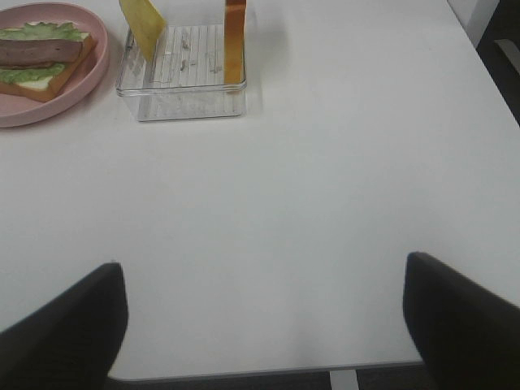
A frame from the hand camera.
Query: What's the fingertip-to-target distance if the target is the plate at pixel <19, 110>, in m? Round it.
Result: My estimate: 0.44 meters.
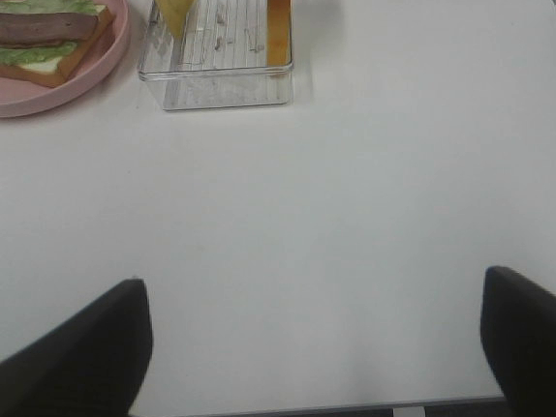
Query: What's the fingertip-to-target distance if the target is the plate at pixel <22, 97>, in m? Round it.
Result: My estimate: 0.44 meters.
